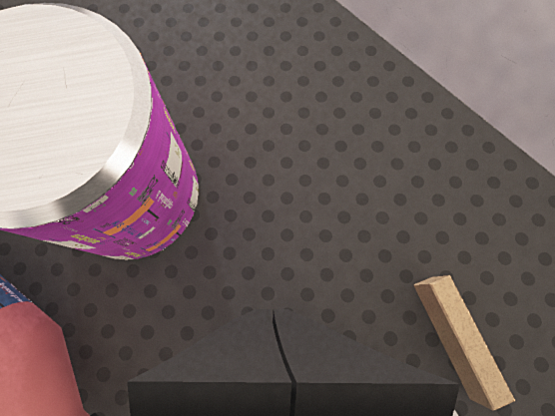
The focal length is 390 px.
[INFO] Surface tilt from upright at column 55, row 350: 5 degrees
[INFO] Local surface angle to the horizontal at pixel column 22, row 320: 69 degrees
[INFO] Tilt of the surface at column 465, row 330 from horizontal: 0 degrees
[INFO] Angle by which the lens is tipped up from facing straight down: 13 degrees
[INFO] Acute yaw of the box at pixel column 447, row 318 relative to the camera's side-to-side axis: 67 degrees
